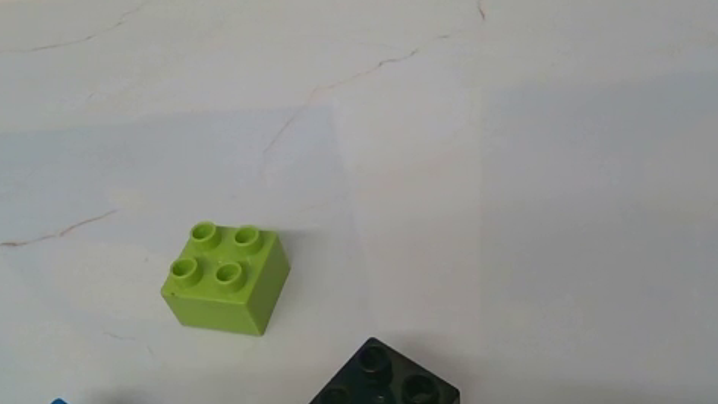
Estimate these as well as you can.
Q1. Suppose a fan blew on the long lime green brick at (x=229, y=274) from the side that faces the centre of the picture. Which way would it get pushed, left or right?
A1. left

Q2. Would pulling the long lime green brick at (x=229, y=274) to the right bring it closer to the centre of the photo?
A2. yes

